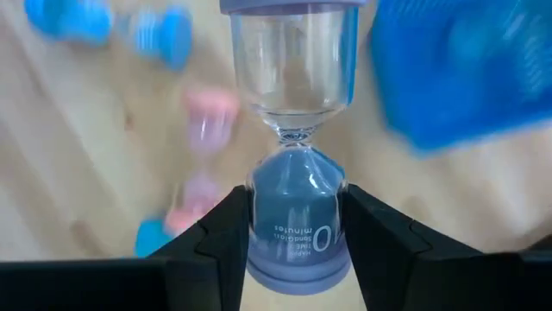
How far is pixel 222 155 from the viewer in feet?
0.78

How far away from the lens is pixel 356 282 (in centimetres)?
24.3

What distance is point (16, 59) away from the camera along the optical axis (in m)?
0.23

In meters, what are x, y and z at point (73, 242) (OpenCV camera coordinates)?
(-0.167, 0.074, 0.232)

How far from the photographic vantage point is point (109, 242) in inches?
9.20

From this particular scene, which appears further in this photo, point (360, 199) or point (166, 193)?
point (166, 193)

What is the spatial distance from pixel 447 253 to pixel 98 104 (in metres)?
0.26

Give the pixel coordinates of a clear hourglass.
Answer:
(293,130)

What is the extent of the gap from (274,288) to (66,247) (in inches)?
8.64

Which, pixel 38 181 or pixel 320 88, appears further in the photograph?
pixel 38 181

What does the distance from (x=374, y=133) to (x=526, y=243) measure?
169mm

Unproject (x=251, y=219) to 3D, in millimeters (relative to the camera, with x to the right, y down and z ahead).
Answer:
(-8, 23, 98)

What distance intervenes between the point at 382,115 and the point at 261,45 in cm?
18.7

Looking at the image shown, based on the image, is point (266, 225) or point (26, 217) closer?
point (266, 225)

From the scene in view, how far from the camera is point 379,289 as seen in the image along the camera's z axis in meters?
0.07

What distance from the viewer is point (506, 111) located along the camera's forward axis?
0.800ft

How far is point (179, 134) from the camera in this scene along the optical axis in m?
0.23

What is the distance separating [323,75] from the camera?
8.4cm
